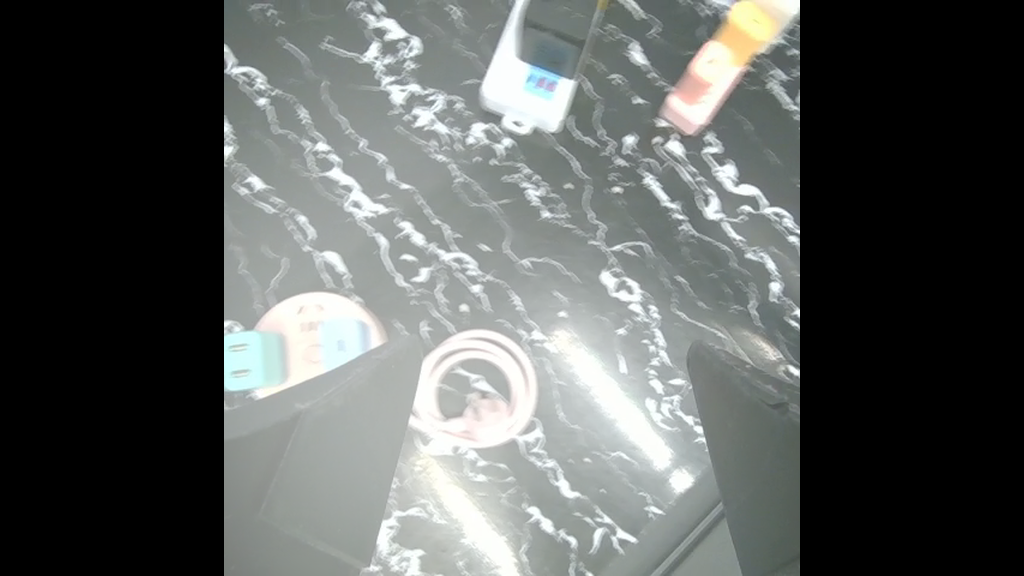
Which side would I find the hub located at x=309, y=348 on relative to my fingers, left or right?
left
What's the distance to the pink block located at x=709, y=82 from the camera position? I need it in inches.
16.7
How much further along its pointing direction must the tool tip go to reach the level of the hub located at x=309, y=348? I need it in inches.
4.9
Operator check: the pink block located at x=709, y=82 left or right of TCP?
right
